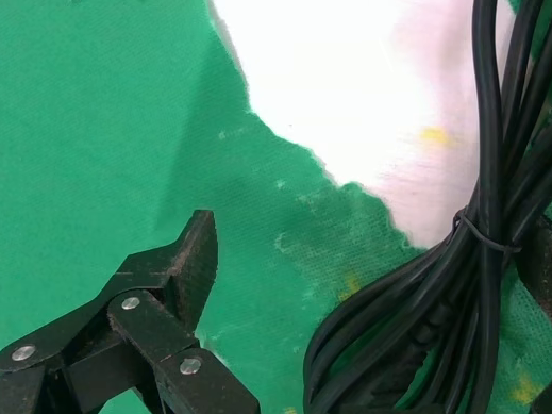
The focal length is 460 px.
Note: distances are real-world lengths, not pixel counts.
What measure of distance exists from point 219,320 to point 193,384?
0.118 m

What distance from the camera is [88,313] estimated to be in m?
0.112

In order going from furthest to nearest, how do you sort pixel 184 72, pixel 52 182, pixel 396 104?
1. pixel 52 182
2. pixel 184 72
3. pixel 396 104

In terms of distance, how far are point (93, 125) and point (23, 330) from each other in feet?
0.370

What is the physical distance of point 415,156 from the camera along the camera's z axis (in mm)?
158

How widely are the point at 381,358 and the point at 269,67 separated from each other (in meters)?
0.112

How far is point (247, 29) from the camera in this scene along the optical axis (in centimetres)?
17.2

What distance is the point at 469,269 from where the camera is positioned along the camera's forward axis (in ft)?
0.476

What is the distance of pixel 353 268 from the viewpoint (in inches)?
6.86

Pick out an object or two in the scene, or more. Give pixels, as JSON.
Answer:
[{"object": "power cord", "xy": [502, 194]}]

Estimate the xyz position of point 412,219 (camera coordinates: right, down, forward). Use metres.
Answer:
(0.049, 0.005, 0.162)

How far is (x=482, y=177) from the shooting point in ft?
0.439

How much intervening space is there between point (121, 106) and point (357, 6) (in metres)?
0.104

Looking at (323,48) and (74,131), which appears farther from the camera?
(74,131)

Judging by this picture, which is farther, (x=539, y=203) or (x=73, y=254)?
(x=73, y=254)

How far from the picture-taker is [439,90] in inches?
5.92

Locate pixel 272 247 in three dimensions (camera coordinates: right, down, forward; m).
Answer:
(-0.001, 0.016, 0.185)

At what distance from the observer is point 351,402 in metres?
0.165
